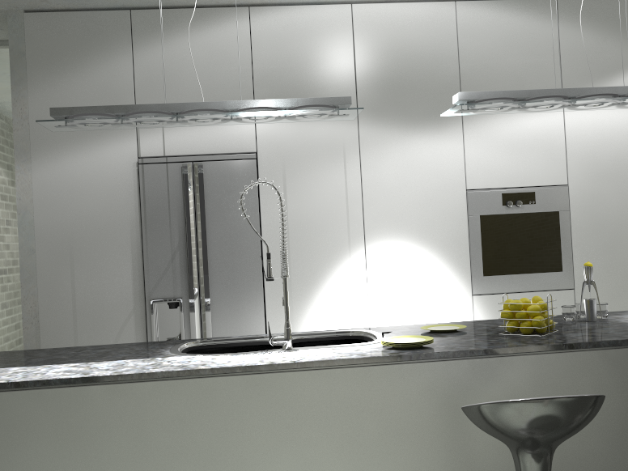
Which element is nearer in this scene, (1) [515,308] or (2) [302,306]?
(1) [515,308]

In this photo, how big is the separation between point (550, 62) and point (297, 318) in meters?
2.41

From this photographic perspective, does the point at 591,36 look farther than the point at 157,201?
Yes

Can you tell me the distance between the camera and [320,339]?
3553 mm

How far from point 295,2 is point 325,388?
285 centimetres

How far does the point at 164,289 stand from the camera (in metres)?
4.53

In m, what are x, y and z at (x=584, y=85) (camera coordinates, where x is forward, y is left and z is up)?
(4.87, -1.83, 1.01)

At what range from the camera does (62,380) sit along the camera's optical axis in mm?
2658

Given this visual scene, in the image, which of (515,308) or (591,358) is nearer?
(591,358)

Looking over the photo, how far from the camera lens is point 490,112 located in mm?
3658

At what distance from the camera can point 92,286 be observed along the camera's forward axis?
14.8 feet

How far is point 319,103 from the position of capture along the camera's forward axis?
3.42 meters

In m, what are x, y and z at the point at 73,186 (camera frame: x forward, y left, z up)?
(4.52, 1.53, 0.31)

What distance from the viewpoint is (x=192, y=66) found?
461 cm

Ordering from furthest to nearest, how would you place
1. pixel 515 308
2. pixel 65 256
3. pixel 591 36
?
pixel 591 36 > pixel 65 256 > pixel 515 308

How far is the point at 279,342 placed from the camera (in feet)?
10.0

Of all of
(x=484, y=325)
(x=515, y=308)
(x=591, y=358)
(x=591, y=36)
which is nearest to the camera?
(x=591, y=358)

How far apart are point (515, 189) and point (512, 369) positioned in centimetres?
221

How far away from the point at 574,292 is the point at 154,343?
9.42 feet

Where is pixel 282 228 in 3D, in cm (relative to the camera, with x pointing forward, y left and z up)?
(308, 13, 3)

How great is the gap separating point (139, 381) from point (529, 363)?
151cm

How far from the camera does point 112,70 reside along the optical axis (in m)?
4.55

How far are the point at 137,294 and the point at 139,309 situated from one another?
3.9 inches
